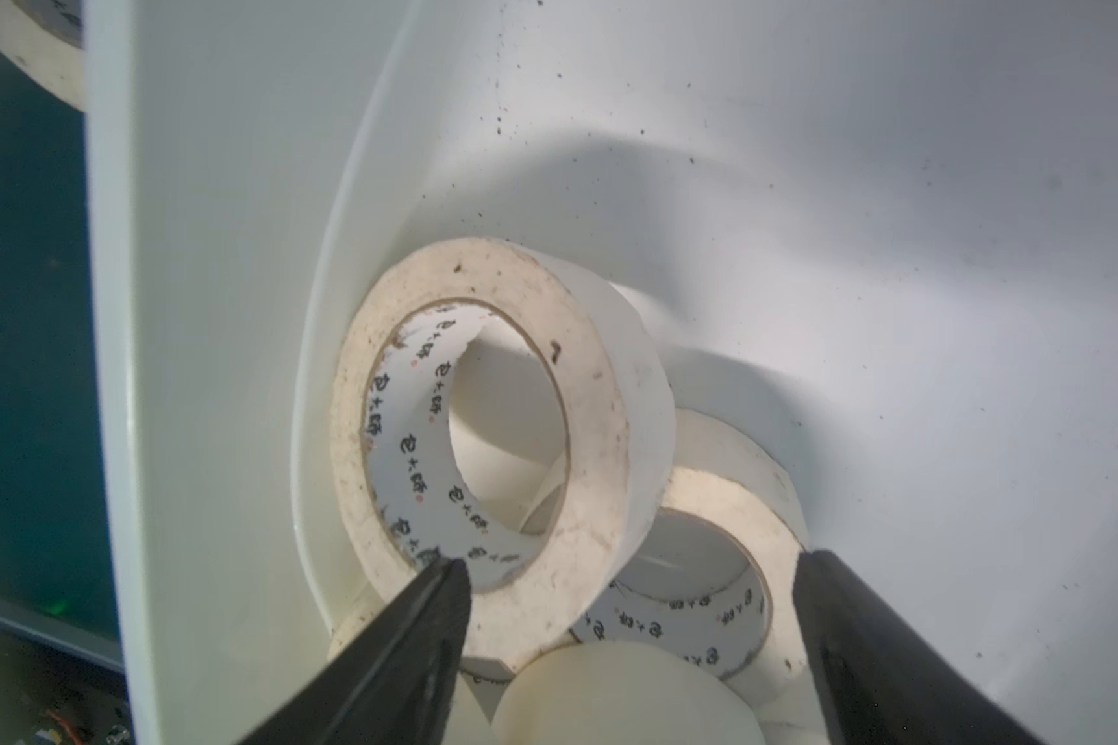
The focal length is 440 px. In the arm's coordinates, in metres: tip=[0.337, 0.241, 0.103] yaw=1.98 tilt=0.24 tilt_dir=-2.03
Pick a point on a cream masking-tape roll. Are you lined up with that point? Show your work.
Cream masking-tape roll: at (465, 283)
Going straight down, the gripper lands at: (633, 541)
Offset right in the image ≈ -0.052 m
Offset up in the image ≈ 0.058 m
Image right, in the arm's axes = (cos(yaw), sin(yaw)) = (cos(1.98), sin(1.98)) = (-0.398, 0.917)
Image up, in the arm's axes = (-sin(yaw), cos(yaw)) = (-0.917, -0.398)
Move = offset right * image right + offset up * image up = -0.052 * (-0.398, 0.917) + 0.058 * (-0.917, -0.398) = (-0.032, -0.071) m
New position = tip + move = (0.337, 0.241) + (-0.032, -0.071) = (0.305, 0.170) m
Distance to move = sqrt((-0.032)^2 + (-0.071)^2) = 0.078 m
Lined up (within 0.02 m)? 0.078 >= 0.02, so no
